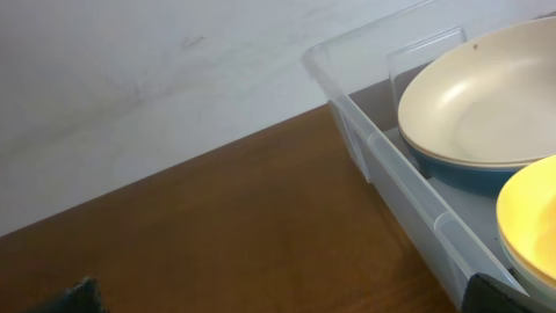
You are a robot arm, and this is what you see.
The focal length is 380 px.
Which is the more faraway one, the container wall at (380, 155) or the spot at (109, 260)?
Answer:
The spot at (109, 260), by depth.
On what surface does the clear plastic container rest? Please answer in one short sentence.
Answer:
It rests on a brown, wood-like tabletop.
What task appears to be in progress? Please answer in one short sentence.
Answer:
The gripper may be placing dishes into the clear container or removing them from it, although the photo does not show which.
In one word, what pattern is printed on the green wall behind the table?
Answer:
None; the wall is white.
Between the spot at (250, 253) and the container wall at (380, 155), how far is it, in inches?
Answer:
About 8.8 in apart.
